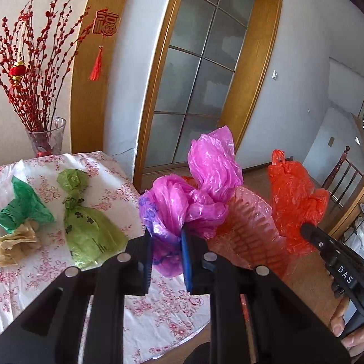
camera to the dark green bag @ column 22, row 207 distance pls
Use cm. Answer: approximately 16.2 cm
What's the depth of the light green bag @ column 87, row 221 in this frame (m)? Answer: approximately 0.216 m
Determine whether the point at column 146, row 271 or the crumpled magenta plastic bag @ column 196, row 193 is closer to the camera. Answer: the point at column 146, row 271
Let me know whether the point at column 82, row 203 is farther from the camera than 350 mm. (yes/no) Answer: no
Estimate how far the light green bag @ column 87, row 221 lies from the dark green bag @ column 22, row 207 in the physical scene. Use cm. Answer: approximately 10.4 cm
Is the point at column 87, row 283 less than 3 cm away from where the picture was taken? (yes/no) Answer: no
